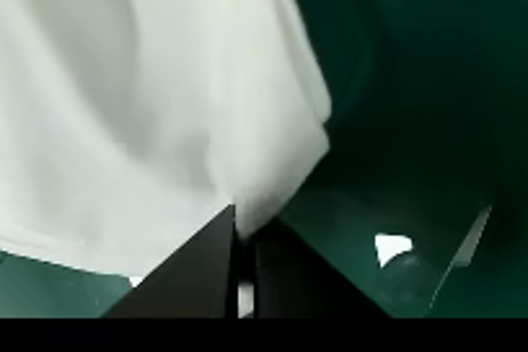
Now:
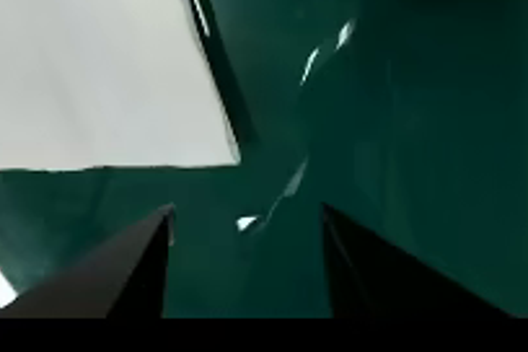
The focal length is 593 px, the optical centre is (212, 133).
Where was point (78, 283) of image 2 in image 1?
on the gripper
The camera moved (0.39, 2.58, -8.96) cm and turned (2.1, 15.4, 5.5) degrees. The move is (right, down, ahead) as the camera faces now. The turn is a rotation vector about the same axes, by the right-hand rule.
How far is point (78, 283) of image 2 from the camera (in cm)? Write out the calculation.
Same point in image 1: it moves with the camera, so can't triangulate
Depth ≈ 11.5 cm
